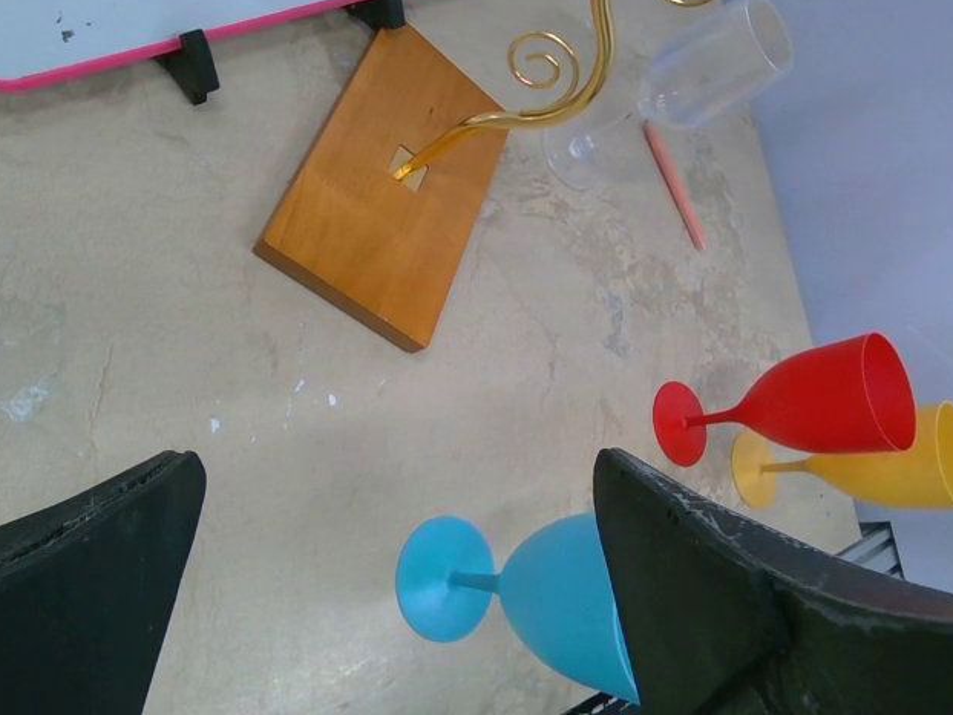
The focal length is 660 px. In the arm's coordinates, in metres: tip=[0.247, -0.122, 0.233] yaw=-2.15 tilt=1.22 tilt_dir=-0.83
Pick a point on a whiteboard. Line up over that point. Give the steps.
Whiteboard: at (25, 32)
Spot straight below the gripper: (159, 517)
Offset right in the picture ≈ -0.096 m
Offset up in the picture ≈ 0.207 m
Picture right, in the arm's axes = (cos(yaw), sin(yaw)) = (cos(-2.15), sin(-2.15)) = (-0.547, -0.837)
Picture up, in the arm's axes = (-sin(yaw), cos(yaw)) = (0.837, -0.547)
Move = offset right · picture right + offset up · picture up = -0.096 · (-0.547, -0.837) + 0.207 · (0.837, -0.547) = (0.226, -0.033) m
New position = tip + move = (0.247, -0.122) + (0.226, -0.033) = (0.473, -0.155) m
Length of the move = √(0.226² + (-0.033)²) = 0.228 m
Already lined up (within 0.02 m)? 0.228 ≥ 0.02, so no
